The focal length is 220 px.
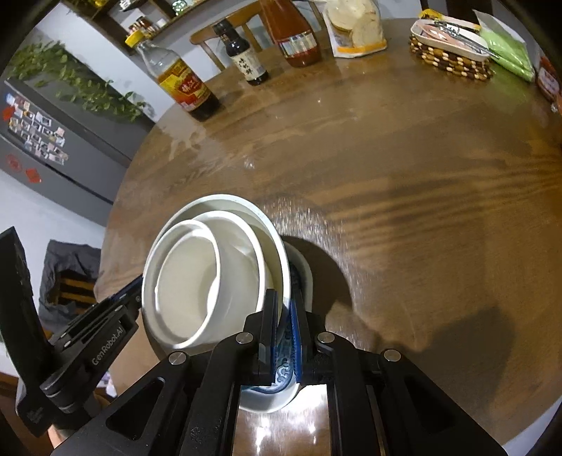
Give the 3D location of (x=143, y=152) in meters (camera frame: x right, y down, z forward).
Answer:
(-0.368, -0.237, 0.468)

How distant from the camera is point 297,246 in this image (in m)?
0.190

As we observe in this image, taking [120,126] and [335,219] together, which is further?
[120,126]

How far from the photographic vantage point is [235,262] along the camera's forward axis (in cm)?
12.4

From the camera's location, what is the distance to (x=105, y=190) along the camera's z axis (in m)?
1.049

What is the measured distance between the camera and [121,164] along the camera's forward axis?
36.18 inches

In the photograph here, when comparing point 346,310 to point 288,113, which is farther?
point 288,113

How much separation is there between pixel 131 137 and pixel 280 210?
1334 mm

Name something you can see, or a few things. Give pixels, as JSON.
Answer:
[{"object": "blue plate", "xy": [278, 386]}]

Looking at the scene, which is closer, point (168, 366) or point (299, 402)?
point (168, 366)

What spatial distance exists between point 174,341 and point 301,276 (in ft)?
0.357

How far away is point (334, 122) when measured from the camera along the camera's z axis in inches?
8.74

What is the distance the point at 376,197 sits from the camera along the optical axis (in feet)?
0.569

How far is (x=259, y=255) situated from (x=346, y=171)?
0.129 m

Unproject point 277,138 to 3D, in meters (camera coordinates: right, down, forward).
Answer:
(-0.002, -0.127, 0.250)

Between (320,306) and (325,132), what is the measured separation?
7.32 inches

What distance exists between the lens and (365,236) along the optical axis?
167 mm

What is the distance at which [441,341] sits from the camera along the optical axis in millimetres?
113
